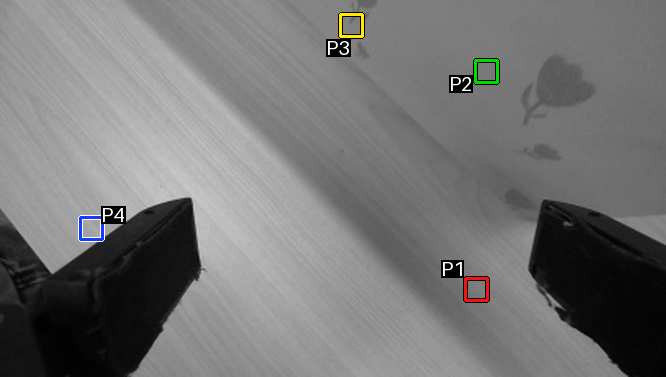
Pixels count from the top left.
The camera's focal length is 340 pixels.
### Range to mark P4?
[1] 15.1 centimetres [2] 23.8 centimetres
[2] 23.8 centimetres

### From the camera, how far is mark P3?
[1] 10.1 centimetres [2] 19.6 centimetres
[2] 19.6 centimetres

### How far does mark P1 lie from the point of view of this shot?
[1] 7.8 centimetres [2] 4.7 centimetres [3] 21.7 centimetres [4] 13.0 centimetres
[3] 21.7 centimetres

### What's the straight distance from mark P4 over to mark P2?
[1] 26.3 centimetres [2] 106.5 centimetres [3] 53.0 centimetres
[1] 26.3 centimetres

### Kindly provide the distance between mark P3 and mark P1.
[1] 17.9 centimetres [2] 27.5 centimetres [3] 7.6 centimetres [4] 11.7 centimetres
[1] 17.9 centimetres

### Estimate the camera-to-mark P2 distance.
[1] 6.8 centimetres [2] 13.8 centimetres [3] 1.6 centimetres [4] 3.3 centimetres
[2] 13.8 centimetres

